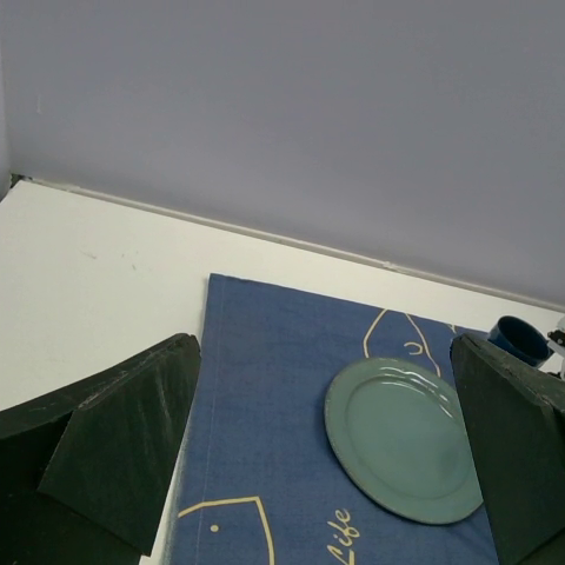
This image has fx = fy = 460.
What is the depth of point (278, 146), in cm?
69.4
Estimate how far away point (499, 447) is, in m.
0.11
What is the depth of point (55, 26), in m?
0.56
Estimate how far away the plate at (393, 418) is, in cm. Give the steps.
Physical size ≈ 20.8 cm
Edges: (379, 358), (417, 521)
Size in pixels = √((417 − 379)² + (521 − 358)²) = 167 px
Distance = focal length × physical size ÷ size in pixels = 460 × 20.8 ÷ 167 = 57.3 cm
